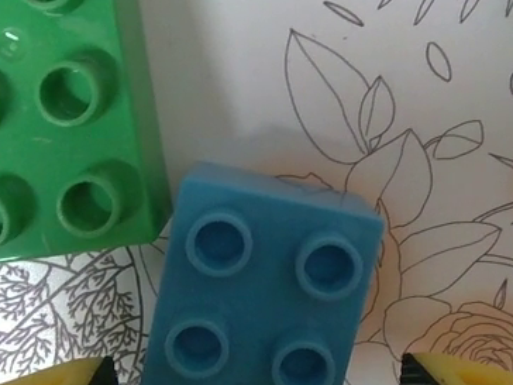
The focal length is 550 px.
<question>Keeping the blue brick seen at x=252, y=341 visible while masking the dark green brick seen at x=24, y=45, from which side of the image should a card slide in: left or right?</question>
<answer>left</answer>
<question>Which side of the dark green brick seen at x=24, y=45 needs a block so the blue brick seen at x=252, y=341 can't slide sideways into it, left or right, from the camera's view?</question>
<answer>right</answer>
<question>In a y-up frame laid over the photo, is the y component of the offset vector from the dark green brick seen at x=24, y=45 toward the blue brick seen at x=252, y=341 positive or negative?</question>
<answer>negative</answer>
